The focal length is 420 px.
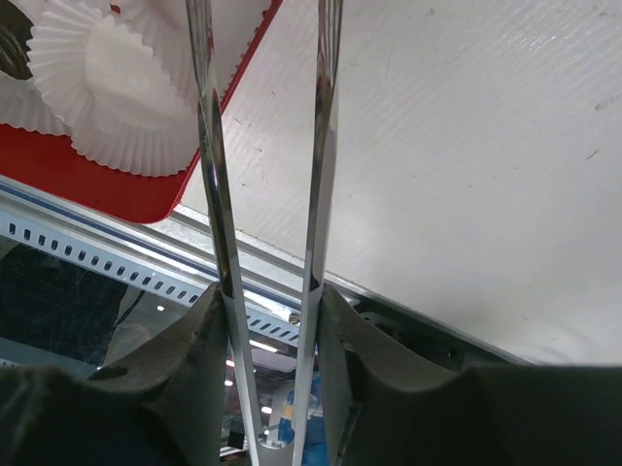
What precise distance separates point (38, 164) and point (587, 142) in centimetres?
26.2

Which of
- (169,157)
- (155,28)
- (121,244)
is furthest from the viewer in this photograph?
(121,244)

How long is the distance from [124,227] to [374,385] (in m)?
0.277

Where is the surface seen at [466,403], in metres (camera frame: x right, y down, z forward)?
(0.015, 0.016, 0.041)

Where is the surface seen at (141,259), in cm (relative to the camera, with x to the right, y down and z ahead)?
(-13.6, 2.2, 32.6)

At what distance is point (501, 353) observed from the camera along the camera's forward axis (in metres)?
0.418

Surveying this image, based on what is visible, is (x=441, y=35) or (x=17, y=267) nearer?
(x=441, y=35)

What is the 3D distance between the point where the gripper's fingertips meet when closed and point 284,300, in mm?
211

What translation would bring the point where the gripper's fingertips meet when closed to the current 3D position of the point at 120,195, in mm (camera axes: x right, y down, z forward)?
(-78, -37, 46)

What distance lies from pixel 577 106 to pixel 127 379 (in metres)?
0.219

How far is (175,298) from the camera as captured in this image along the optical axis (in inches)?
14.62

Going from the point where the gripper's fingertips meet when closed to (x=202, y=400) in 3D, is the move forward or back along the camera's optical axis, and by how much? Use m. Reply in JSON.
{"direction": "back", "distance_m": 0.059}

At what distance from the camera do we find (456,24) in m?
0.175

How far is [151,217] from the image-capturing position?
0.622ft

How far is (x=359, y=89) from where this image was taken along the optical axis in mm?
199

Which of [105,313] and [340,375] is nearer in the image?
[340,375]

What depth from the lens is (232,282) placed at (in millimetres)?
123

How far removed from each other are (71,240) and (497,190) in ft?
0.986

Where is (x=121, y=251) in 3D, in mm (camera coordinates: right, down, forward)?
(-149, 15, 319)

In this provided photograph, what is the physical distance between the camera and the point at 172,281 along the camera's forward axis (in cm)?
34.7

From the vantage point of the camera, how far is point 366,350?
0.084 m

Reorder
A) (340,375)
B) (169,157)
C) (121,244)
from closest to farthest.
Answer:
(340,375) < (169,157) < (121,244)

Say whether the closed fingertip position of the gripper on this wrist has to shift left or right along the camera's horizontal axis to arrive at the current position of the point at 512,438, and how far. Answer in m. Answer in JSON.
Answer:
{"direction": "right", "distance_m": 0.029}

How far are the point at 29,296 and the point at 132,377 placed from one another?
0.412 meters

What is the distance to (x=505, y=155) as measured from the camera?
0.736ft

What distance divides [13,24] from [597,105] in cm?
26.0

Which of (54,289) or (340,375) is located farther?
(54,289)
